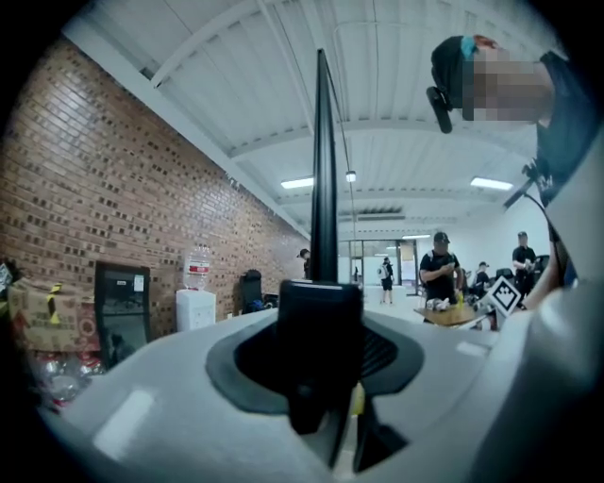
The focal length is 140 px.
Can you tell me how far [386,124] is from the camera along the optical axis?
107.4cm

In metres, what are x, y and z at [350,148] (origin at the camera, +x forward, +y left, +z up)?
(1.586, -0.592, 1.172)

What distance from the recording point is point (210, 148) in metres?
1.317

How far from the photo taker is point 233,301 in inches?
67.96

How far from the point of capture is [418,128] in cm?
96.5

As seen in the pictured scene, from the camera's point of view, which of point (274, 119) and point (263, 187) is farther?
point (263, 187)

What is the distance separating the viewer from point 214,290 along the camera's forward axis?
57.28 inches

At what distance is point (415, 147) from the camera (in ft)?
4.429

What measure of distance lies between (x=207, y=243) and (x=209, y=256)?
327 millimetres

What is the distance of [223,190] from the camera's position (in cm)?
157.8

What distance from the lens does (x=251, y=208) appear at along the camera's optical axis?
6.923 feet

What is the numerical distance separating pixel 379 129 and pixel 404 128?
0.841ft

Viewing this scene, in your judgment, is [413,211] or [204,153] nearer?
[204,153]

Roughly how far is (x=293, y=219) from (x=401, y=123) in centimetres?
298.1

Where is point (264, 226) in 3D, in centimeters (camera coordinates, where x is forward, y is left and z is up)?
(245.8, 70.0, 23.5)

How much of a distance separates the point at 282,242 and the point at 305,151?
1.912m

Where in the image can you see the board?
[325,170]
